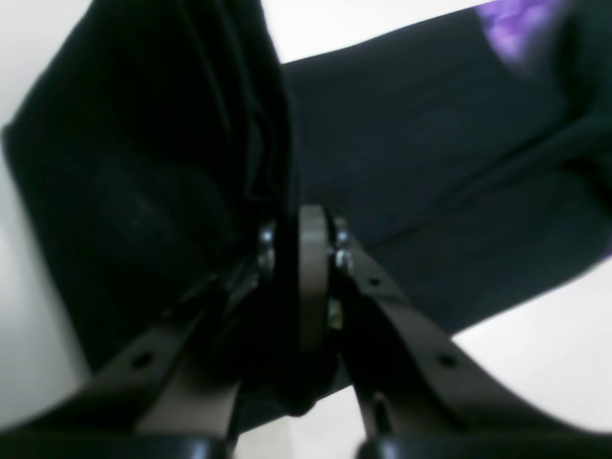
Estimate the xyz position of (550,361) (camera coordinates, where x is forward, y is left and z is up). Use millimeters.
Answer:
(213, -149, -81)

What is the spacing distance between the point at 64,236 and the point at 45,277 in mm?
30

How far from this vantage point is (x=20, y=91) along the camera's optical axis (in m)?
0.170

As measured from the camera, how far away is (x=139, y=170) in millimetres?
155

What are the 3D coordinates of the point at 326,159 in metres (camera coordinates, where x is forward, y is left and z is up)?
(0.176, -0.010, 0.035)

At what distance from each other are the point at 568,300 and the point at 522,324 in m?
0.035

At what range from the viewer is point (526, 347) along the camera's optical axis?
21.2cm

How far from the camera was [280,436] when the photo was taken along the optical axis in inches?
7.27

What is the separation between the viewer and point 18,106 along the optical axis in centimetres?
16.9

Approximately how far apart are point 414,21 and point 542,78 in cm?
9.3

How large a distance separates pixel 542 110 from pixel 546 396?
178 mm

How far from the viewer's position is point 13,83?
0.558 ft

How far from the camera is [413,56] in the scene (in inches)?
8.29

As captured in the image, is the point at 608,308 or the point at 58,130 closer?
the point at 58,130

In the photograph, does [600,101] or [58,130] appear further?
[600,101]

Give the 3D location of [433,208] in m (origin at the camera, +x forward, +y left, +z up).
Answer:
(0.188, -0.068, 0.011)

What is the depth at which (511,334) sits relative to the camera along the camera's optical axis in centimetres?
21.1

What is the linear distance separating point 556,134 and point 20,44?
306mm

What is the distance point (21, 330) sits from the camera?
0.161 metres

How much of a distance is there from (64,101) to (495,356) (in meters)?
0.269
